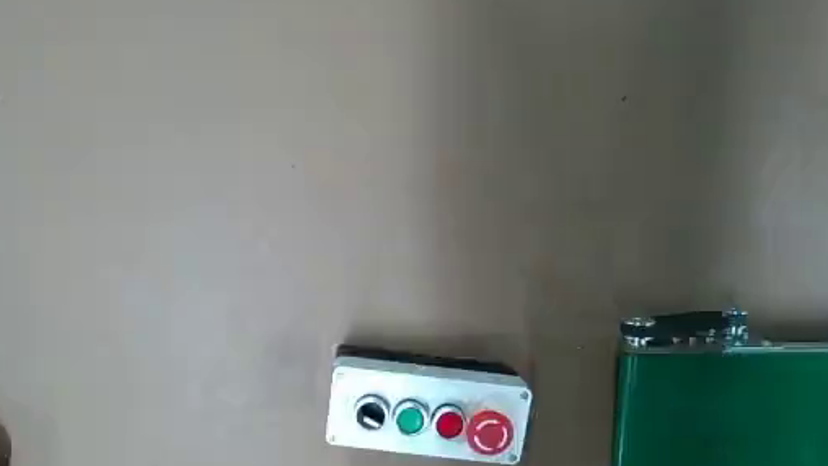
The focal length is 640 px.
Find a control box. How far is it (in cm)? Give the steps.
Pixel: (413, 404)
Edges: (332, 394), (531, 417)
Apparent size = √((531 − 332)² + (417 − 394)²) = 200 px
Physical size ≈ 17.1 cm
Distance from the camera = focal length × physical size / apparent size = 640 × 17.1 / 200 = 54.7 cm
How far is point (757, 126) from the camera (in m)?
0.563
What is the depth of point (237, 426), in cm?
61.2
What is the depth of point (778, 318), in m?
0.595
